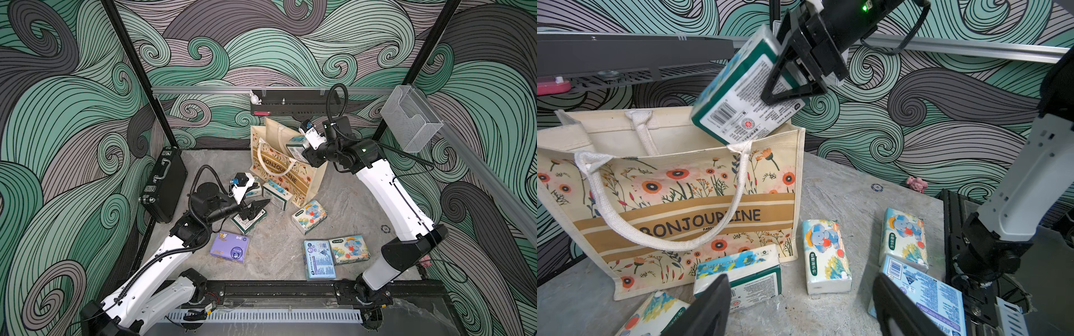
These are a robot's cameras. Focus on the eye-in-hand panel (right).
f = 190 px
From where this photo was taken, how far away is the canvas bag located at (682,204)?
33.3 cm

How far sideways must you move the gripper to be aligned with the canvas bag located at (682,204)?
Left by 21.2 cm

